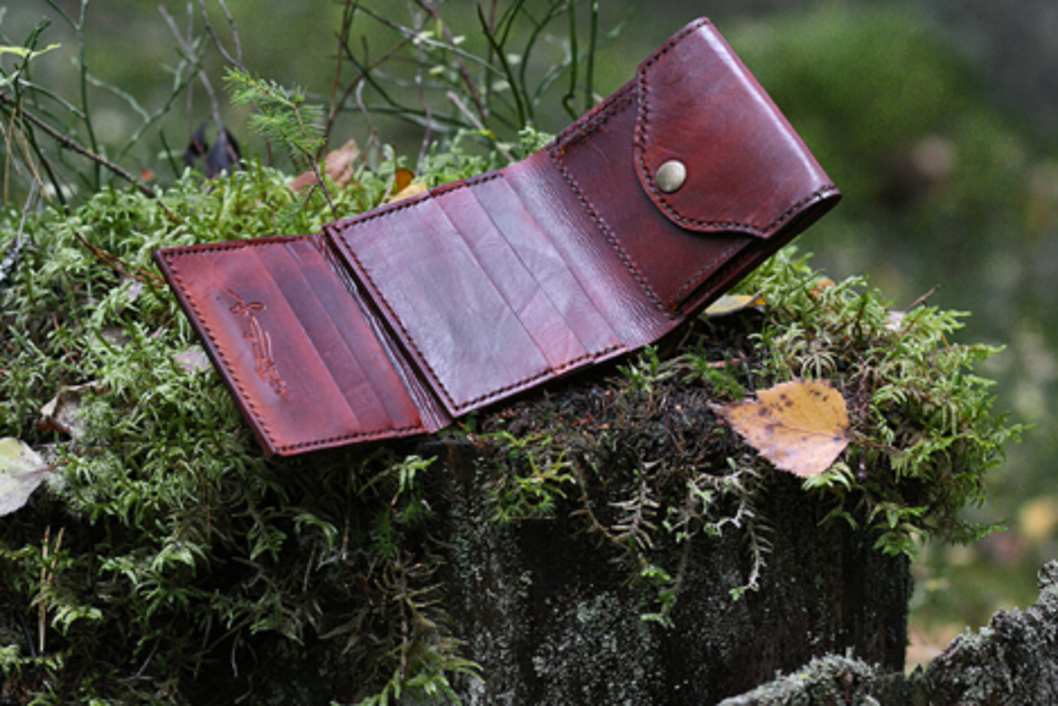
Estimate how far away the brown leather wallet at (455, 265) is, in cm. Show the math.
Edge pixels: (223, 376), (795, 131)
Actual size: about 23.0 cm
Apparent size = sqrt((795 - 223)^2 + (376 - 131)^2) = 622 px
Focal length: about 4210 px
Depth = focal length * actual size / apparent size = 4210 * 23.0 / 622 = 155.7 cm
